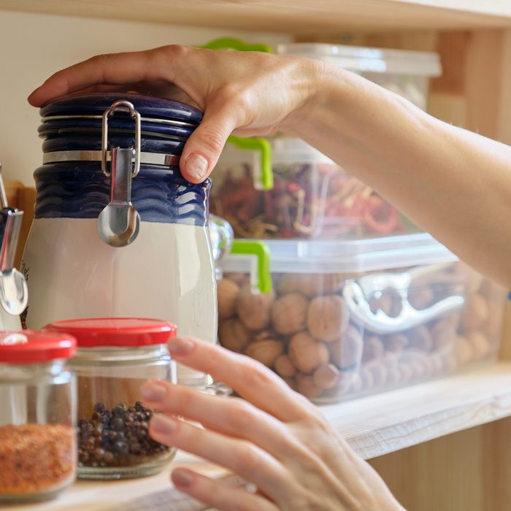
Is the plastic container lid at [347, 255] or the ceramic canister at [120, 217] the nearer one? ceramic canister
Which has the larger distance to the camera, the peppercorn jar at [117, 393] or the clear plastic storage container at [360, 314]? clear plastic storage container
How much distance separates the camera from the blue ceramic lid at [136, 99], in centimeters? 88.3
